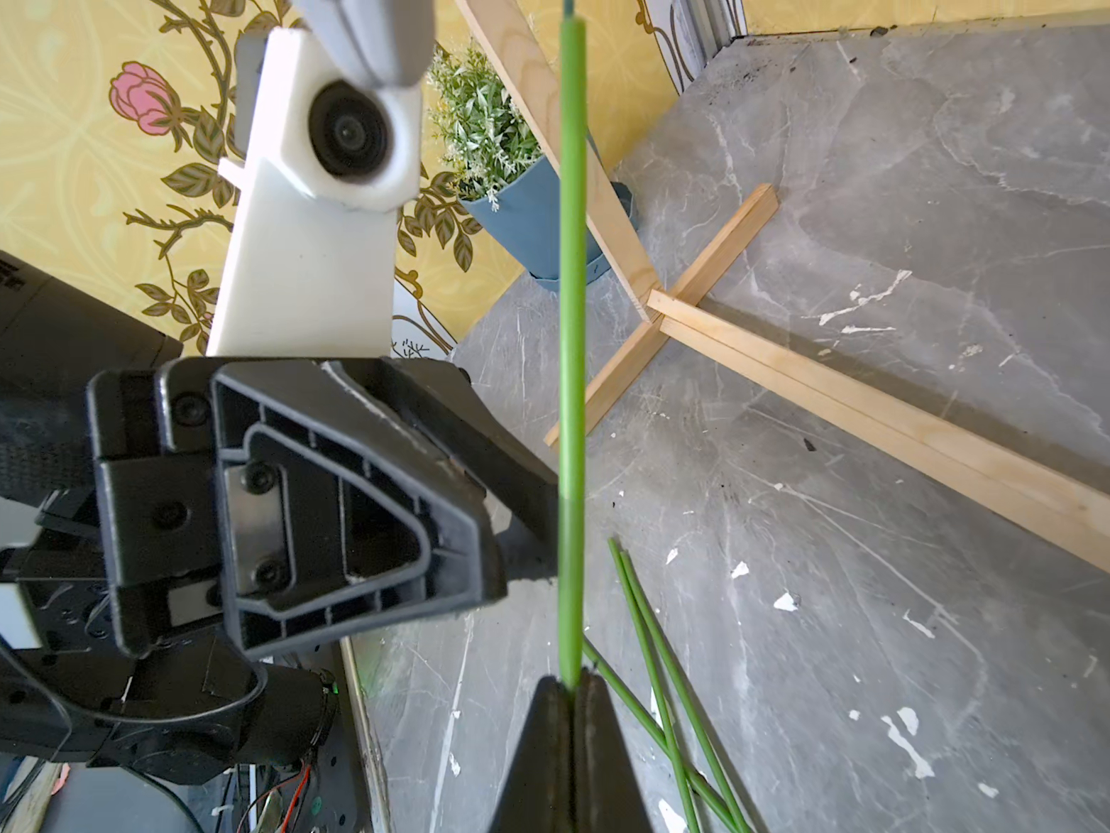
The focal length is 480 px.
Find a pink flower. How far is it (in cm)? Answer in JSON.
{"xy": [142, 95], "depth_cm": 40.5}
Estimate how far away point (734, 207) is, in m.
0.432
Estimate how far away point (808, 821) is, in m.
0.215
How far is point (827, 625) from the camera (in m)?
0.246
